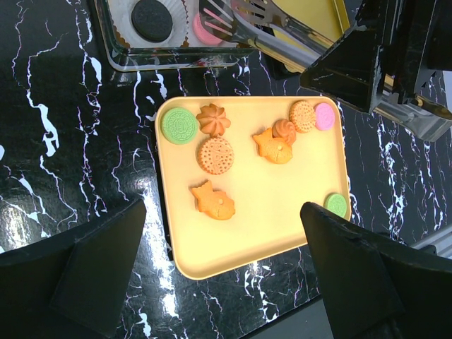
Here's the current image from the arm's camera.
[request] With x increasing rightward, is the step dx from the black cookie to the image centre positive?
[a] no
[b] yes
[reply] b
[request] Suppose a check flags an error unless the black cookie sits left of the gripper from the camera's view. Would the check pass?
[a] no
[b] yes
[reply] b
